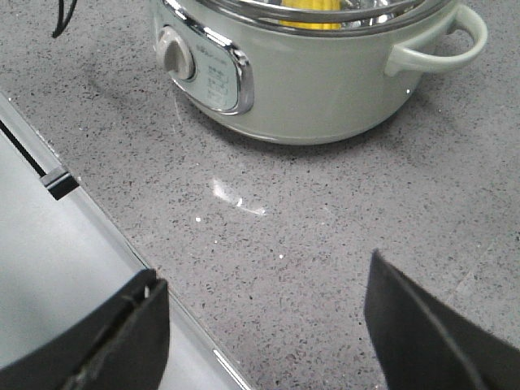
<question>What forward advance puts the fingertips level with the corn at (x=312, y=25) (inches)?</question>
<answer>6.5 inches.</answer>
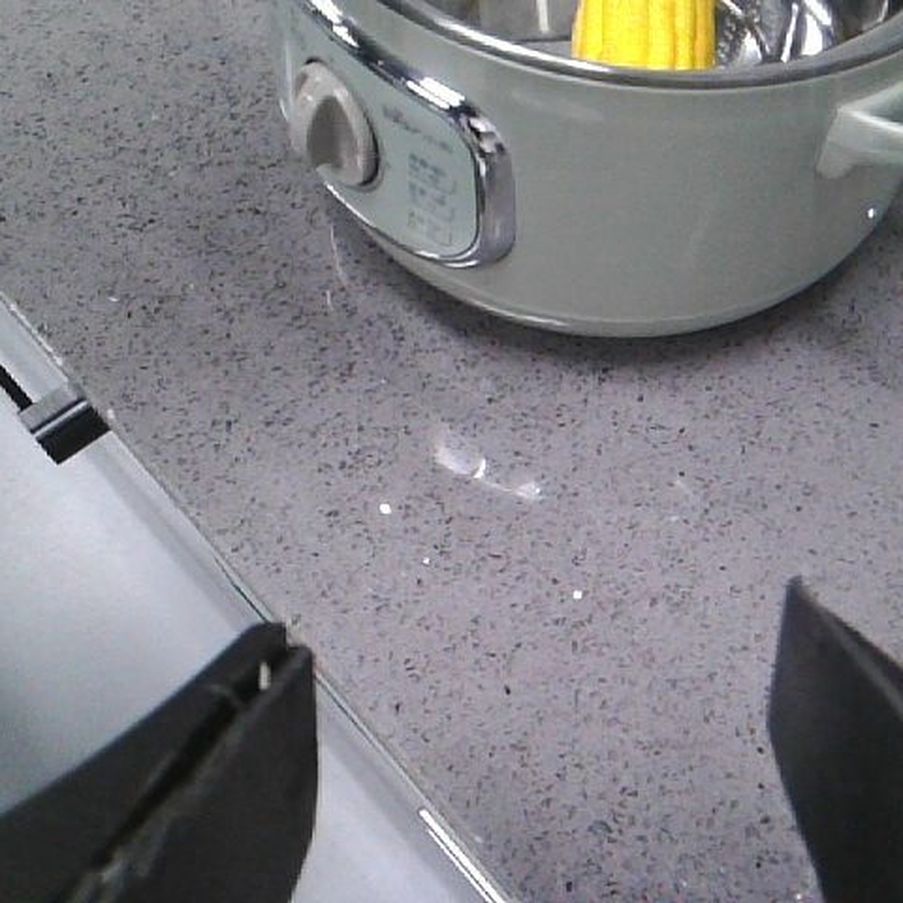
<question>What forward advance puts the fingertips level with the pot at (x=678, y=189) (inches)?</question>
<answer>7.2 inches.</answer>
